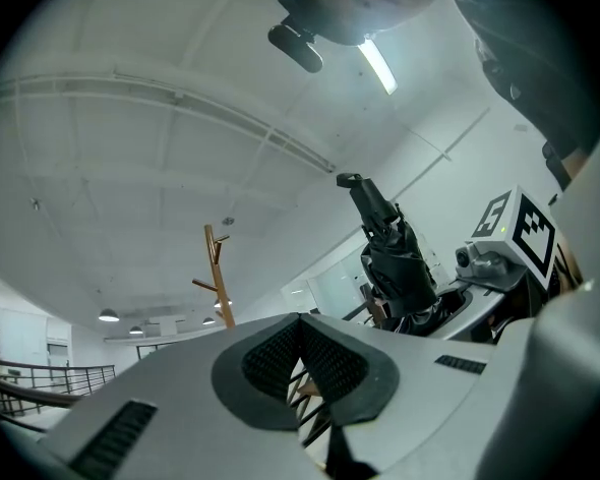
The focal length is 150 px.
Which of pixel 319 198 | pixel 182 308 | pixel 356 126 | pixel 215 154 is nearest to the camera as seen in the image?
pixel 215 154

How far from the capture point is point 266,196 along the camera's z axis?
298.6 centimetres

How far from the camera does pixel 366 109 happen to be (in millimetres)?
2025

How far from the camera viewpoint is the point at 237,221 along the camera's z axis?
3136 millimetres

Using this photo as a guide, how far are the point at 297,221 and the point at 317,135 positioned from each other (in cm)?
203.8

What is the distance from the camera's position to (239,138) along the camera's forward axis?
1829 mm

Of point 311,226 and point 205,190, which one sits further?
point 311,226

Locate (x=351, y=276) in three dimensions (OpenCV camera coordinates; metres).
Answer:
(1.486, 1.049, 4.257)

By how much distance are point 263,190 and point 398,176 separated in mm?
2592

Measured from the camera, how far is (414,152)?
2.24 meters

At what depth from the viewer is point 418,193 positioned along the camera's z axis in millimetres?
2463

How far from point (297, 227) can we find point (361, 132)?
2.51 meters

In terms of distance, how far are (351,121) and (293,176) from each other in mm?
1463

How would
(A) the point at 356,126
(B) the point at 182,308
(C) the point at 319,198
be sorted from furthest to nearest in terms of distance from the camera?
(B) the point at 182,308 > (C) the point at 319,198 > (A) the point at 356,126

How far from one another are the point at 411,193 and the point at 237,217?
11.605 ft

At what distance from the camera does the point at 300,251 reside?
376.1cm

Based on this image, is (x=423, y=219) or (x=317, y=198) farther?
(x=317, y=198)

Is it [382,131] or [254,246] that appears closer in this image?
[382,131]

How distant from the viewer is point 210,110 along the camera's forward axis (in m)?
1.32

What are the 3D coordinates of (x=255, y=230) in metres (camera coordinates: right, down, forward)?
(-1.092, -0.238, 3.691)

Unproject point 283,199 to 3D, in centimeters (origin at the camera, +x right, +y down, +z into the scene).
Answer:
(-37.0, -88.8, 330.1)

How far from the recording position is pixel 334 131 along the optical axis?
225.8 cm

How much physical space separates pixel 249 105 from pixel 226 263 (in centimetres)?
371.0
